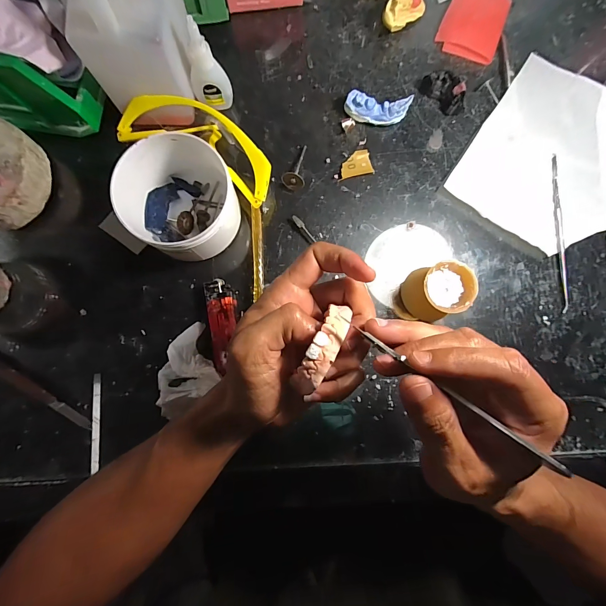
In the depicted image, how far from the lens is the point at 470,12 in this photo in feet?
1.100

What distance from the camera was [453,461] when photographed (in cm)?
16.8

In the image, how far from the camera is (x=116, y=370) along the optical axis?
11.55 inches

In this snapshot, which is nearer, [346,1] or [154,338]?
[154,338]

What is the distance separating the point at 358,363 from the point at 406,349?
3.6 cm

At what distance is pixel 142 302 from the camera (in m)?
0.300

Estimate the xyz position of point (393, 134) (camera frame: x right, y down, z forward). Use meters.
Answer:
(0.093, -0.173, 0.331)

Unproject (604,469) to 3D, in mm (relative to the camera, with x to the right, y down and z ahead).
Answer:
(275, 153, 295)

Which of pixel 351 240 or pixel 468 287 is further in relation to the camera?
pixel 351 240

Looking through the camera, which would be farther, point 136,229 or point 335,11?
point 335,11

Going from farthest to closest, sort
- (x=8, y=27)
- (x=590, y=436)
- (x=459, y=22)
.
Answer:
(x=459, y=22)
(x=590, y=436)
(x=8, y=27)

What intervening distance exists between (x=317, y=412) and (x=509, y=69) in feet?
1.306

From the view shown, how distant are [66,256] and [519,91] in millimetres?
477

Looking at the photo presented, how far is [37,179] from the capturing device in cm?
28.9

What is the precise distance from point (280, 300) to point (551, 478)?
0.750ft

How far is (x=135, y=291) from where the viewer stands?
0.300m

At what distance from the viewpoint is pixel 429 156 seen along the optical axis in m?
0.328

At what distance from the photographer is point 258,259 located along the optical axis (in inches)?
11.79

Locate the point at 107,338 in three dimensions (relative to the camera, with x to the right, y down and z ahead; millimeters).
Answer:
(-179, 33, 296)

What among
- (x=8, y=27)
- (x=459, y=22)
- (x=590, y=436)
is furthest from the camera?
(x=459, y=22)

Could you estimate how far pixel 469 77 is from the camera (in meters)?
0.337

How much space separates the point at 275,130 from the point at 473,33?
23.2cm

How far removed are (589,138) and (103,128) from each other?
479mm
